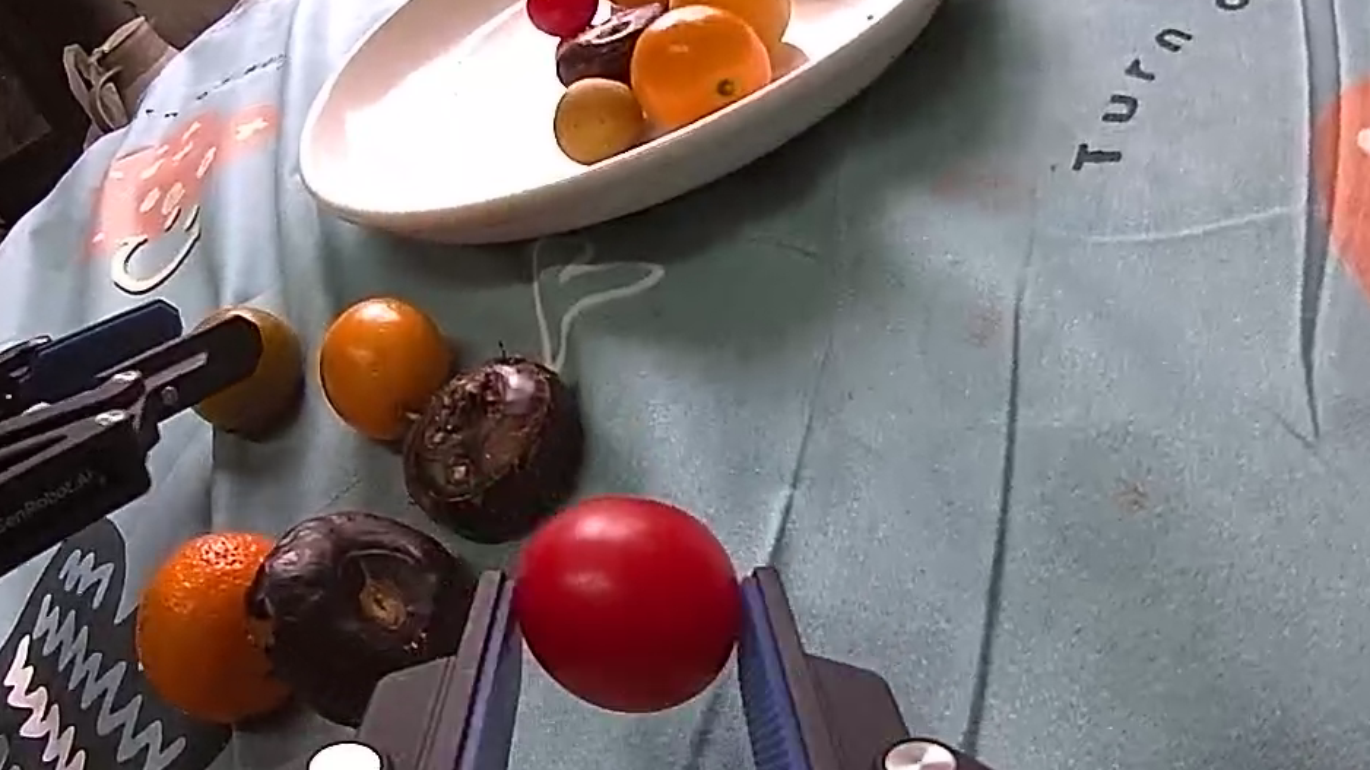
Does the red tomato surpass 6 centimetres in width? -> no
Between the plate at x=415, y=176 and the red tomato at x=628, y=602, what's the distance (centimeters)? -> 23.9 centimetres
